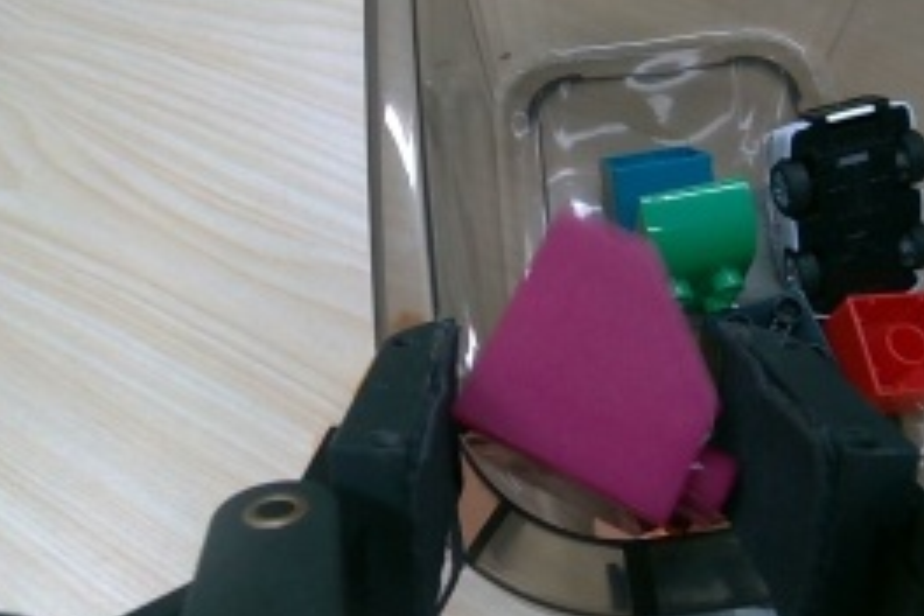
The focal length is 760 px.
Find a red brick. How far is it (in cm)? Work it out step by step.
Location: (908, 348)
Edge pixels: (879, 296), (921, 408)
Size in the image = sqrt((921 - 879)**2 + (408 - 296)**2) = 120 px
Physical size ~ 3.4 cm
Distance from the camera = focal length * physical size / size in the image = 760 * 3.4 / 120 = 21.5 cm
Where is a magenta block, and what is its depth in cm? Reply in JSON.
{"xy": [589, 379], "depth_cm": 8.9}
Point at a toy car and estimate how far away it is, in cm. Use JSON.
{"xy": [848, 197], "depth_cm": 22.2}
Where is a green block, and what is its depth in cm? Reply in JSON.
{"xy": [701, 229], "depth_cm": 21.5}
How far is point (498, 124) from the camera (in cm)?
29.6
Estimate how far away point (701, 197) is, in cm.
21.4
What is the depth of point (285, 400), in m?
0.26
